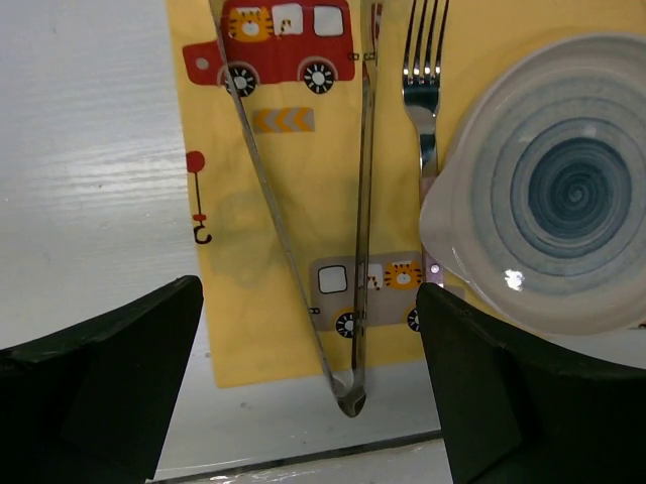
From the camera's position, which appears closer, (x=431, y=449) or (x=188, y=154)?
(x=188, y=154)

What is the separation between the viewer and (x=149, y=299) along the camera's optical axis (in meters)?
0.118

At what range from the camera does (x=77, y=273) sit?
24.2cm

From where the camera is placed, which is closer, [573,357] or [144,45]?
[573,357]

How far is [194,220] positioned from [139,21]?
117 mm

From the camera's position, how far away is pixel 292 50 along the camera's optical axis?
0.763ft

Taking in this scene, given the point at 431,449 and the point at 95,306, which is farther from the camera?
the point at 431,449

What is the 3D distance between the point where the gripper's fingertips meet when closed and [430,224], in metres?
0.112

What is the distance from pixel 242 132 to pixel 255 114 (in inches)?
0.52

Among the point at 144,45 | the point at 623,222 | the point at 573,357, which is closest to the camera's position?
the point at 573,357

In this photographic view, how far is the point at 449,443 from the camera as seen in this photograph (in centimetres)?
11.2

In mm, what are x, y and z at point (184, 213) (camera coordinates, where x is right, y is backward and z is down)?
(-85, -242, -20)

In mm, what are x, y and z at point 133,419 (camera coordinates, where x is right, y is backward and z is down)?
(-48, -100, 45)

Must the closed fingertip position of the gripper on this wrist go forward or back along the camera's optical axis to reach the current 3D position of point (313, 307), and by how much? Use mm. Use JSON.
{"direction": "forward", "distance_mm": 108}

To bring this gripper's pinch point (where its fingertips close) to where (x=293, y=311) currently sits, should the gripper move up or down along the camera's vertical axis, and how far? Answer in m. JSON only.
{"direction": "down", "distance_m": 0.026}

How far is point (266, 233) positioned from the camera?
9.76 inches

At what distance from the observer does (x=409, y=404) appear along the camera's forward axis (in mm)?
276

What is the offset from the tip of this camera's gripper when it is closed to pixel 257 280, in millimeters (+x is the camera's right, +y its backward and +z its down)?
(-35, -103, 6)

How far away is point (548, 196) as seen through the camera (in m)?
0.253

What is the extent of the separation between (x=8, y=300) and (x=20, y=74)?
135 mm

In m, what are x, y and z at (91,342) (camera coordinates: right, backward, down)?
(-0.050, -0.085, 0.021)

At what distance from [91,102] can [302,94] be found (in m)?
0.123

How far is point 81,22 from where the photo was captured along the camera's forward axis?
22.2cm

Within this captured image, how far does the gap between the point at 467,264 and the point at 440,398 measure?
0.142m

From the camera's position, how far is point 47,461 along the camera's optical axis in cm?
7.2

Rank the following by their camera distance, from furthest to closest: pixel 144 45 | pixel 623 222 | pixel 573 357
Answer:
pixel 623 222, pixel 144 45, pixel 573 357

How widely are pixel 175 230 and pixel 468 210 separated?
0.183 m
